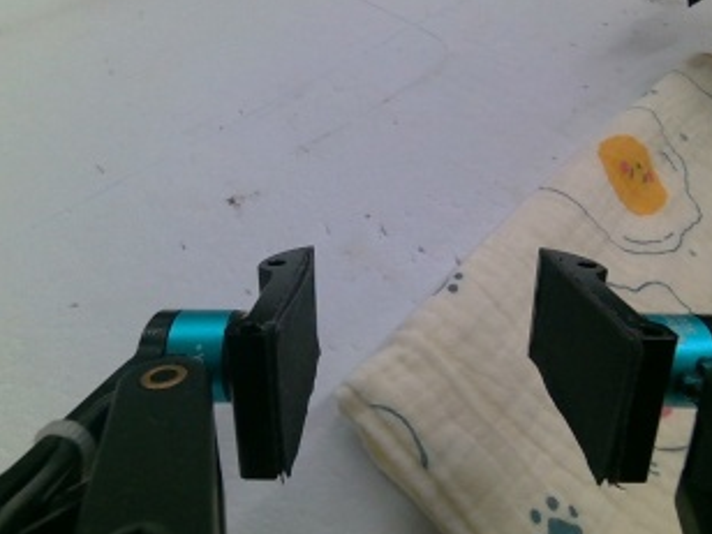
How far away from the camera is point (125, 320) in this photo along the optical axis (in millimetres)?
158

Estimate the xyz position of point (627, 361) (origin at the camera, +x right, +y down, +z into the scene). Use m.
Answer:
(0.038, 0.013, 0.069)

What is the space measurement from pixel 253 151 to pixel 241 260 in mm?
61

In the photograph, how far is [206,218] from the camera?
0.616 feet

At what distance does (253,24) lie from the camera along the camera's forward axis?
289mm

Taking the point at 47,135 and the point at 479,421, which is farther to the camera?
the point at 47,135

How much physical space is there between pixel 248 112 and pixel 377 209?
0.085 metres

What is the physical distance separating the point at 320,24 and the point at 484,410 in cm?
25.0

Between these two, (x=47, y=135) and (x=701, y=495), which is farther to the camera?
(x=47, y=135)

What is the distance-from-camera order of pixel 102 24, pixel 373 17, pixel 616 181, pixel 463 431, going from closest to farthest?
1. pixel 463 431
2. pixel 616 181
3. pixel 102 24
4. pixel 373 17

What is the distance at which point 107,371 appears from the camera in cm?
14.7

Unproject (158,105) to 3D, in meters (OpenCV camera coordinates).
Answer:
(-0.091, -0.075, 0.232)

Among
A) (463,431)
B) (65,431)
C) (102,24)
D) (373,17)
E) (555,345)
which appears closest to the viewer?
(65,431)

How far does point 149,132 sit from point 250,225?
0.073 m

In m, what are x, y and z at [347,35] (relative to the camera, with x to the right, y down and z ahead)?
(-0.005, -0.134, 0.289)

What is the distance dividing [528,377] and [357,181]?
0.338 feet

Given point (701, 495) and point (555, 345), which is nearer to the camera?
point (701, 495)

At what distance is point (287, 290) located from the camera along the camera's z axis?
8.4 cm

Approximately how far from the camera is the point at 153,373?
6.8cm

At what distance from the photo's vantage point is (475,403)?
138 millimetres

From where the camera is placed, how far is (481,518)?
0.121m

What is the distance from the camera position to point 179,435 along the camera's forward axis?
0.187ft
